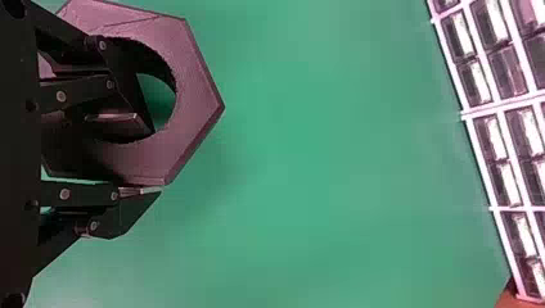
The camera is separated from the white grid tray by 45.1 centimetres.
